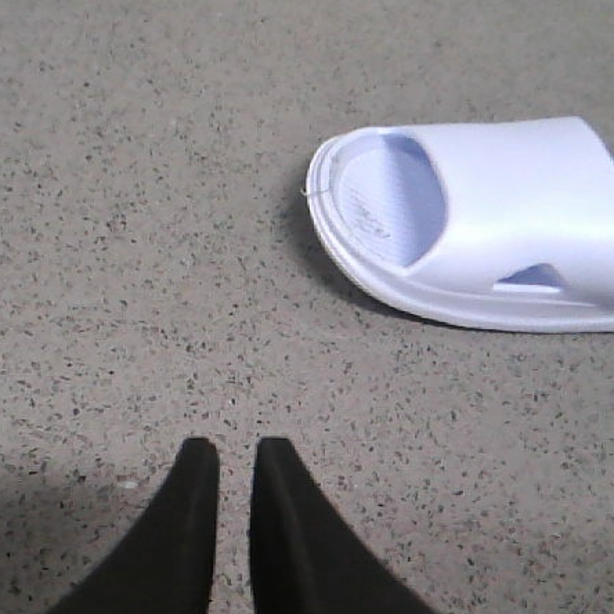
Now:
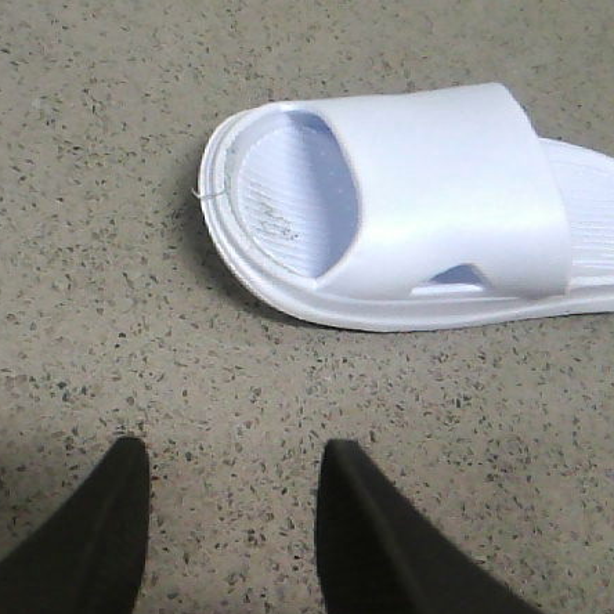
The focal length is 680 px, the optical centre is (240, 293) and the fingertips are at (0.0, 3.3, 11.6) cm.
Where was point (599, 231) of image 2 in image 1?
out of view
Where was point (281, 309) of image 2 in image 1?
[373, 294]
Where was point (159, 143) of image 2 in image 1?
[271, 158]
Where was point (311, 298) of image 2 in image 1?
[401, 284]
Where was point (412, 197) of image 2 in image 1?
[495, 203]
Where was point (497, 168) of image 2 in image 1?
[574, 183]
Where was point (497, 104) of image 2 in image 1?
[575, 134]
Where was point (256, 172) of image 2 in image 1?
[354, 181]
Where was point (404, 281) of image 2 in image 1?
[486, 274]
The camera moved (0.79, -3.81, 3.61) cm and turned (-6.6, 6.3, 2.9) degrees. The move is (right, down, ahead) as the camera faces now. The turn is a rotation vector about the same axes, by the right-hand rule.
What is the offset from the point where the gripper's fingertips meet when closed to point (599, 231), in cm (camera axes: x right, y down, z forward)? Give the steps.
In image 1: out of view, so can't triangulate
Depth by eye ~ 30.1 cm
Right of the camera ~ 15.7 cm
Down from the camera ~ -2.7 cm
From the fingertips = (right, down, depth) - fingertips = (15.7, -2.7, 30.1) - (0.0, 3.3, 11.6) = (15.7, -6.0, 18.5) cm
Between the fingers? no
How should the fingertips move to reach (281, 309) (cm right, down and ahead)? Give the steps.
In image 1: (373, 294)
Lens distortion: small
With the camera's turn undone = (373, 294) rotated by (6.6, -6.3, -2.9) degrees = (295, 211)
Disparity in y = 211 - 309 = -98 px
Pixels from centre = 211 - 293 = -82 px
Depth = (focal length * move down - pixels from centre * move ahead) / disparity = (680 * (-3.81) - (-82) * 3.61) / (-98) = (-2590.8 - (-296.02)) / (-98) = -2294.78 / (-98) = 23.4 cm
Right of the camera = (x - centre x) * depth / focal length = (281 - 240) * 23.4 / 680 = 1.4 cm
Down from the camera = (y - centre y) * depth / focal length = (309 - 293) * 23.4 / 680 = 0.6 cm
From the fingertips = (right, down, depth) - fingertips = (1.4, 0.6, 23.4) - (0.0, 3.3, 11.6) = (1.4, -2.7, 11.8) cm
Between the fingers? no
